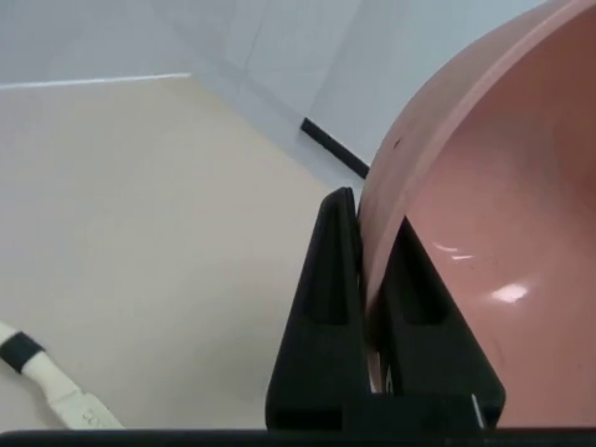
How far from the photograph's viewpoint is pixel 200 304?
45.1 cm

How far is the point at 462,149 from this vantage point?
0.456 feet

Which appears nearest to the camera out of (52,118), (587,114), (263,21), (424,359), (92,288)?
(424,359)

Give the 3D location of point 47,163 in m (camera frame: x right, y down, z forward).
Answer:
(-0.300, -0.072, 0.516)

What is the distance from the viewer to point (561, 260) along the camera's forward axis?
15.6 cm

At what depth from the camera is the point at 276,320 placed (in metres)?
0.475

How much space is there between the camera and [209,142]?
69.4 cm

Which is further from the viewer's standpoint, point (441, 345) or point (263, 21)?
point (263, 21)

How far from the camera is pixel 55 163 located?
52.1cm

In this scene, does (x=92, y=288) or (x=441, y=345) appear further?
(x=92, y=288)

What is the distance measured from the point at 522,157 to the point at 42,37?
612mm

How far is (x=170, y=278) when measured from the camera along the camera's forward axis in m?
0.462

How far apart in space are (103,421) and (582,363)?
33.3cm

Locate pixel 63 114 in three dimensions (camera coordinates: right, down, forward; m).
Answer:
(-0.319, -0.149, 0.586)

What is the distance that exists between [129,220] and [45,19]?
0.277m

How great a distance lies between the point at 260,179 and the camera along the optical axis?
26.56 inches

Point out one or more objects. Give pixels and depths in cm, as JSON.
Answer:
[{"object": "bowl", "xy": [556, 211], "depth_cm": 15.3}]

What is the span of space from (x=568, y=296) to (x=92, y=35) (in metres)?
0.665
